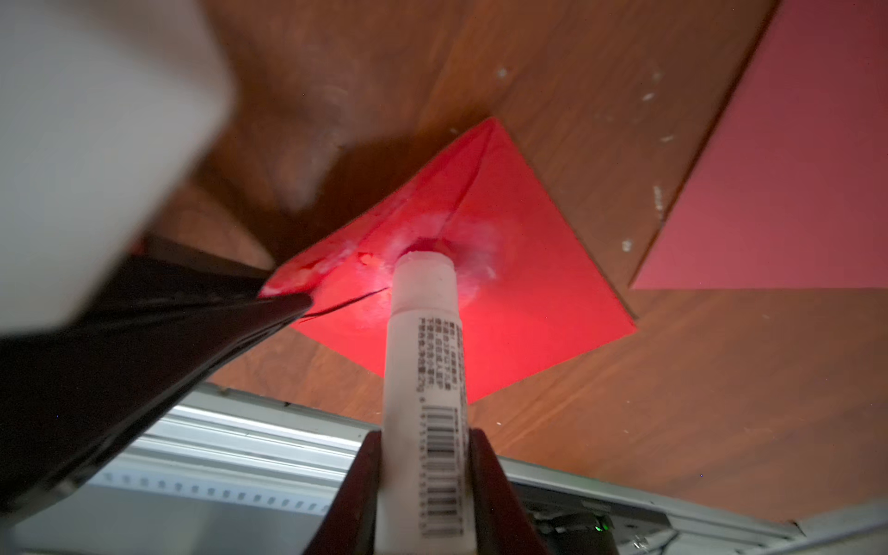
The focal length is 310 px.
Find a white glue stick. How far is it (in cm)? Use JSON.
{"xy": [423, 498], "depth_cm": 6.8}
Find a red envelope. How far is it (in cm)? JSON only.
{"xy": [541, 309], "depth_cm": 13.2}
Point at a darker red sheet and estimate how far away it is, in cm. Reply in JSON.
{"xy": [778, 218], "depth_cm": 10.9}
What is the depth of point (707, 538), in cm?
34.8
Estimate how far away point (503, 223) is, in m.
0.106
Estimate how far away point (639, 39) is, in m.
0.078
